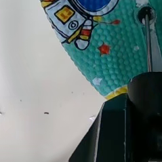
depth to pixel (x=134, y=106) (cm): 8.3
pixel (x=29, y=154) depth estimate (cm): 16.7
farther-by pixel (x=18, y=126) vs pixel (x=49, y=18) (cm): 5.1
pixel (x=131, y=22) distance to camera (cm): 10.2
